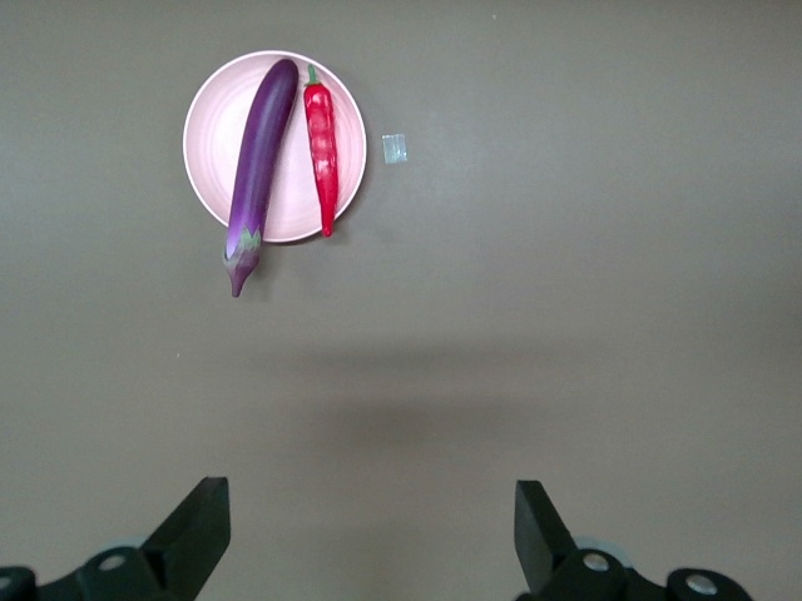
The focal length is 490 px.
tcp to the red chili pepper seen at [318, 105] along the approach axis, how far
The axial distance from the jaws to the red chili pepper is 35.9cm.
Determine if the end effector, advanced 47cm along its pointing direction, would still be short of the eggplant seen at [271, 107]. Reply YES or NO.
NO
Identify whether the red chili pepper is left or right of the gripper in the image.
To grasp the red chili pepper, the jaws have to slide left.
How much left-right adjustment before the fingers are lined up with the eggplant?
Compared with the fingertips, the eggplant sits off to the side by 12.7cm to the left.
